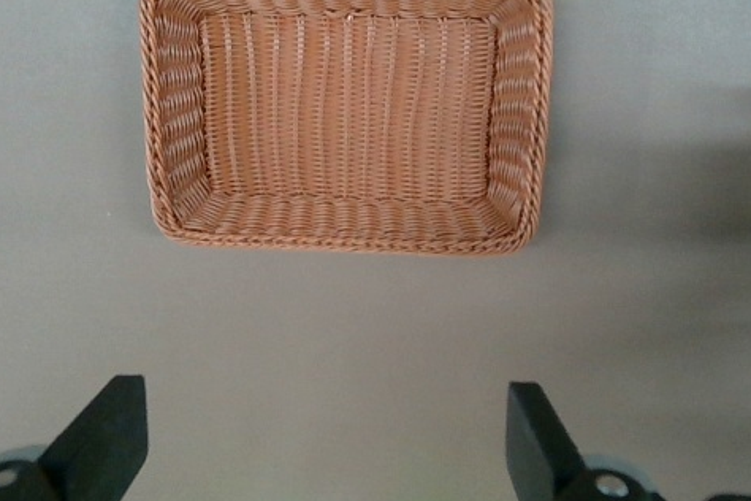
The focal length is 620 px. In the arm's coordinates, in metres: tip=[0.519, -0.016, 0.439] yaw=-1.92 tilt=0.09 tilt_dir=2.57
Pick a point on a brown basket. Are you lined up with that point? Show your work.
Brown basket: pixel (338, 105)
Spot straight below the gripper: (364, 168)
Error right in the image ≈ -0.023 m
Error up in the image ≈ 0.061 m
Image right, in the arm's axes = (cos(yaw), sin(yaw)) = (cos(-1.92), sin(-1.92)) = (-0.342, -0.940)
Image up, in the arm's axes = (-sin(yaw), cos(yaw)) = (0.940, -0.342)
Move = error right · image right + error up · image up = -0.023 · (-0.342, -0.940) + 0.061 · (0.940, -0.342) = (0.065, 0.001) m
Target = tip + move = (0.519, -0.016) + (0.065, 0.001) = (0.584, -0.015) m
Distance to move = √(0.065² + 0.001²) = 0.065 m
Lined up (within 0.02 m)? 0.065 ≥ 0.02, so no
